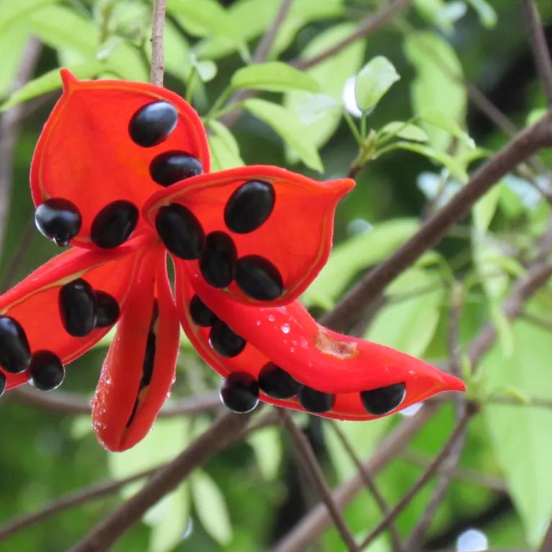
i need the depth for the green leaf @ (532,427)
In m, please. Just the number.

0.681

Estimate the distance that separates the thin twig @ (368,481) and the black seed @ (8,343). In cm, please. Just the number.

19.7

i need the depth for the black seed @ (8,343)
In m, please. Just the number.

0.405

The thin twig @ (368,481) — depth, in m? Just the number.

0.560

